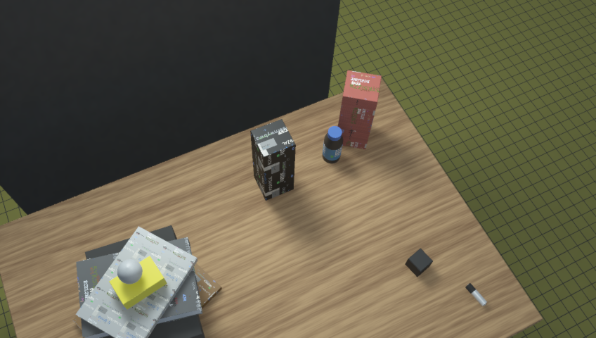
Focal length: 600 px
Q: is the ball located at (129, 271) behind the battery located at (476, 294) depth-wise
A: No.
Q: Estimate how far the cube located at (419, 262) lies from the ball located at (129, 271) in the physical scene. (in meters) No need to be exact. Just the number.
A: 0.57
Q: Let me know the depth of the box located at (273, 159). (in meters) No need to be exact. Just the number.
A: 1.17
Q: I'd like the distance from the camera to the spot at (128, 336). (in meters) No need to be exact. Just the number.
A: 1.04
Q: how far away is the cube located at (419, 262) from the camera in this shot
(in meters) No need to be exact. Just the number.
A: 1.22
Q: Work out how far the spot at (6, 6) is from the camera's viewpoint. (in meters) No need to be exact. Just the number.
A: 1.13
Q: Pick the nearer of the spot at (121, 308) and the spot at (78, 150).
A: spot at (121, 308)
